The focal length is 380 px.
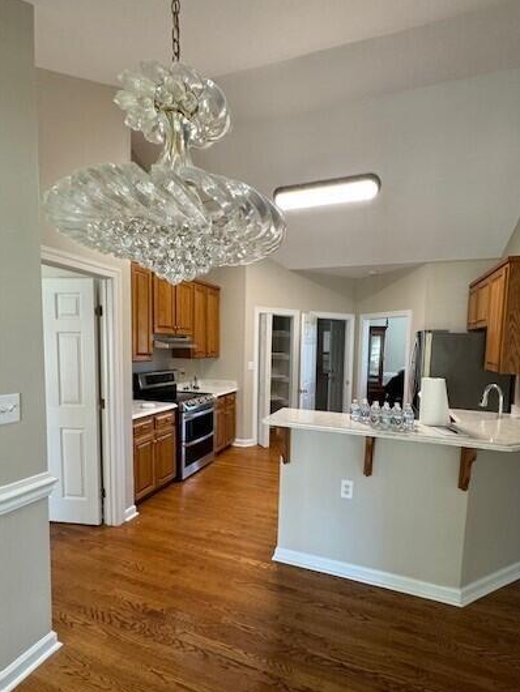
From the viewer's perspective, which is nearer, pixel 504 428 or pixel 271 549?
pixel 504 428

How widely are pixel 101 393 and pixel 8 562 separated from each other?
4.89 ft

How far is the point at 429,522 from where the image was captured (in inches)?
87.1

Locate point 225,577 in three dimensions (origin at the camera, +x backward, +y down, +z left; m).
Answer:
(-2.37, 1.50, 0.22)

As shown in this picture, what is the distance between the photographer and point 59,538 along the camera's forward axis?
9.34ft

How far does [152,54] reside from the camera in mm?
2065

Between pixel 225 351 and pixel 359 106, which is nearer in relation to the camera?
pixel 359 106

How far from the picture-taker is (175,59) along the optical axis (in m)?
1.50

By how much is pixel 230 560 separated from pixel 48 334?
218 centimetres

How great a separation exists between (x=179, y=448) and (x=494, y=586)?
2946mm

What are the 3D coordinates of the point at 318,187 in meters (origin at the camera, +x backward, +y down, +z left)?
(-3.50, -1.40, -0.52)

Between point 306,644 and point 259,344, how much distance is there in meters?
4.01

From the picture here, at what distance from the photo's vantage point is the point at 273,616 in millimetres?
2015

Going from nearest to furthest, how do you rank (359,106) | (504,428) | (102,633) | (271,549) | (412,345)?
(102,633) → (504,428) → (271,549) → (359,106) → (412,345)

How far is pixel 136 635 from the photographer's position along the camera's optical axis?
188cm

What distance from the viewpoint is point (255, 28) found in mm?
1830

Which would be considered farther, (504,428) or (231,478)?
(231,478)

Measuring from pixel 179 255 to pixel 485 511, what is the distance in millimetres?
2267

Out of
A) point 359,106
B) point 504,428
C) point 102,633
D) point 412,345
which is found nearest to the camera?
point 102,633

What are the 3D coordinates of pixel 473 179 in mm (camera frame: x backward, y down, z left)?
(-3643, -1539, -1995)

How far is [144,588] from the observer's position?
2262 mm

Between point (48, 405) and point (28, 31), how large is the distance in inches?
91.7

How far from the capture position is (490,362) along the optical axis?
3.60m
